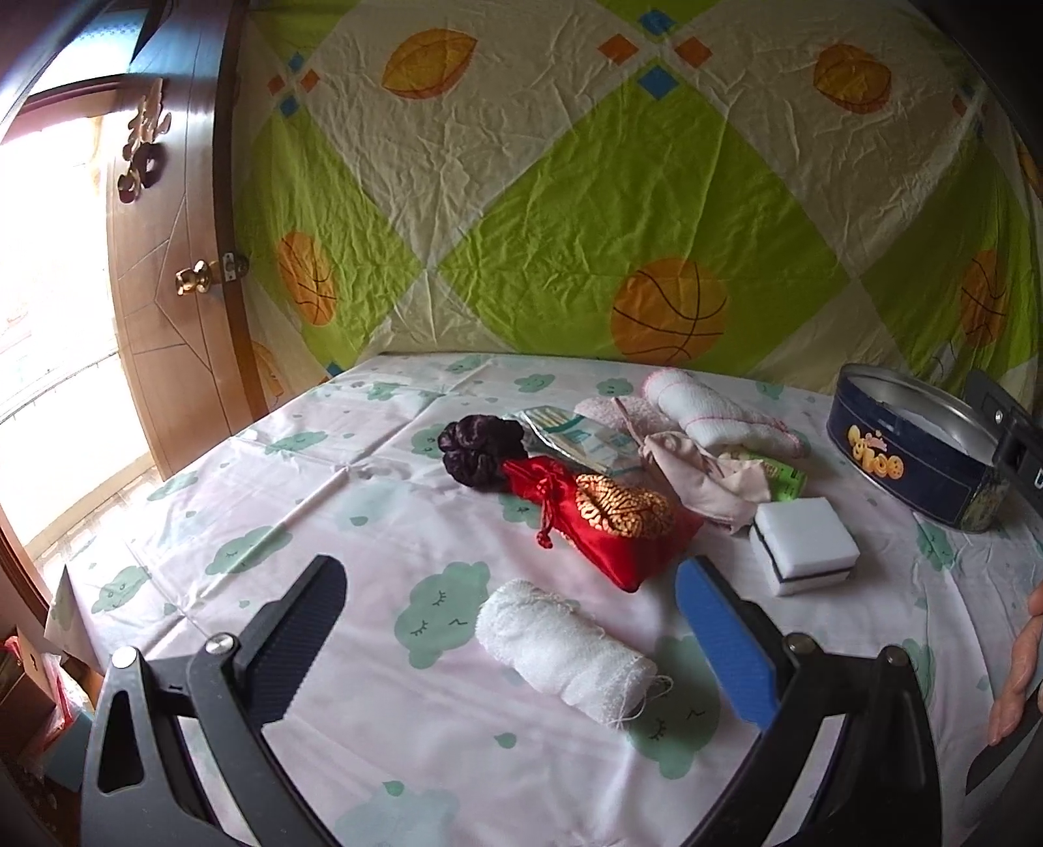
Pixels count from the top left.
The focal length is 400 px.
Operator: For the rolled white gauze cloth seen at (x=564, y=652) to reach the dark purple scrunchie, which vertical direction in the image does it need to move?
Robot: up
Operator: The white sponge doesn't move. Which way, right or left, does the rolled white gauze cloth seen at (x=564, y=652) need to travel in the image to reach it?
Robot: right
Operator: The dark purple scrunchie stays put; to reach it, must the rolled white gauze cloth seen at (x=564, y=652) move farther from the camera or closer to it?
Robot: farther
Operator: Does the dark purple scrunchie stay within the width that fits between gripper fingers opened to 10 centimeters?
Robot: yep
Operator: to bring the white sponge to the dark purple scrunchie, closer to camera or farther from camera?
Robot: farther
